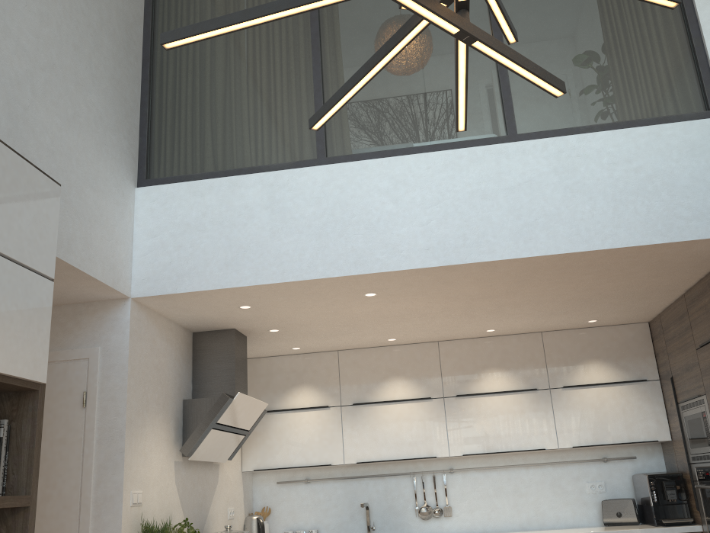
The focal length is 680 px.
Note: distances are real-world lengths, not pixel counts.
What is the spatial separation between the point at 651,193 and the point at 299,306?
2.20 metres

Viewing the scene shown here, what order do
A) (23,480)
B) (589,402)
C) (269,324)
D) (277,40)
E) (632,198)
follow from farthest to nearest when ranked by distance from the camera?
(589,402) → (269,324) → (277,40) → (632,198) → (23,480)

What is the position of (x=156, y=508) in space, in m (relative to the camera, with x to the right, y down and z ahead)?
(-1.17, 1.43, 3.98)

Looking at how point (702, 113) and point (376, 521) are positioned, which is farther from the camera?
point (376, 521)

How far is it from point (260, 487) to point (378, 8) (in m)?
4.00

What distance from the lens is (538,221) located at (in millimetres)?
3723

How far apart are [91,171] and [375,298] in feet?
5.94

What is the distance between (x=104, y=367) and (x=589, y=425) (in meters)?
3.66

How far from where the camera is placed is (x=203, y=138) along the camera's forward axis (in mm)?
4253

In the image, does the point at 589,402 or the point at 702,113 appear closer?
the point at 702,113

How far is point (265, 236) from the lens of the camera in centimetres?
394

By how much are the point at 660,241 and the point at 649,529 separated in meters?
2.39

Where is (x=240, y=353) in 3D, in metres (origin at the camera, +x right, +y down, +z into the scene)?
(-0.83, 0.63, 4.88)

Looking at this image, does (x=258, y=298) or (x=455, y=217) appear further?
(x=258, y=298)

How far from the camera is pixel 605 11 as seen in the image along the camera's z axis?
13.5 feet

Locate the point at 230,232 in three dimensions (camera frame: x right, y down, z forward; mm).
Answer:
(-730, -196, 3976)

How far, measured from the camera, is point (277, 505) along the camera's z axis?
5797mm

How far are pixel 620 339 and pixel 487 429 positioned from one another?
131cm

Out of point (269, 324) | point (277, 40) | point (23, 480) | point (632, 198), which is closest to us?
point (23, 480)

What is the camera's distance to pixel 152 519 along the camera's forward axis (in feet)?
12.9

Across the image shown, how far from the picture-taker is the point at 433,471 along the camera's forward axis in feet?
18.5

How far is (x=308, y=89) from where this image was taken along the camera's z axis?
4.25m

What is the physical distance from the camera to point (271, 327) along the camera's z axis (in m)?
4.85
